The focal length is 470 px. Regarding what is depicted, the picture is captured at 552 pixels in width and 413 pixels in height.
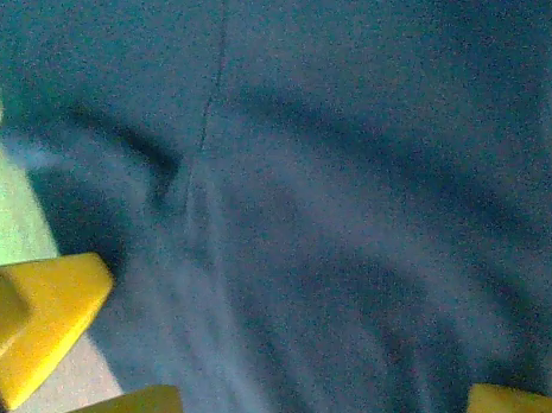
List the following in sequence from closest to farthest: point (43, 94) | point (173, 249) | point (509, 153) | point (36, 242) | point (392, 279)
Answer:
point (509, 153)
point (392, 279)
point (173, 249)
point (43, 94)
point (36, 242)

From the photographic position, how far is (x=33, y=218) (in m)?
0.262

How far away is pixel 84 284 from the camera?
18.2 cm

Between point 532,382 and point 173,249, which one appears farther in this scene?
point 173,249

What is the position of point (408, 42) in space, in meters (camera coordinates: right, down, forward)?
(0.026, -0.032, 0.091)

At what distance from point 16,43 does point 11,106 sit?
27 millimetres

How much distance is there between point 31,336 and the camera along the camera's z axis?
0.178 metres

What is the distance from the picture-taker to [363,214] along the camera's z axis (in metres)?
0.108

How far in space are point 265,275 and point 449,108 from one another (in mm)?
72

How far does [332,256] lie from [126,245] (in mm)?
100

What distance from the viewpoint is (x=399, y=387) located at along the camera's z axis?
118mm

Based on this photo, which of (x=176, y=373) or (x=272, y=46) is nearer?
(x=272, y=46)

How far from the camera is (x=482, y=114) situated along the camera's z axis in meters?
0.086

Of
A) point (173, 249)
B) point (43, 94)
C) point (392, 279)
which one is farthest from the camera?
point (43, 94)

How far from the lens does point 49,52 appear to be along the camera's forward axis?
18.0cm

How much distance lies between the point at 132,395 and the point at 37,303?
110 millimetres

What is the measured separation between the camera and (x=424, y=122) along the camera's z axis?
0.309ft

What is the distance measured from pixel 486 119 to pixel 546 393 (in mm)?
59

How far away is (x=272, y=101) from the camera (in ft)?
0.387

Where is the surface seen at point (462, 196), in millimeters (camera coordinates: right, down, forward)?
(38, -2, 92)

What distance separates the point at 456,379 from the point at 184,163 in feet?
0.331

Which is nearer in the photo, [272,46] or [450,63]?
[450,63]

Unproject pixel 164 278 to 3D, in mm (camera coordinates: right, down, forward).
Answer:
(-42, 27, 179)
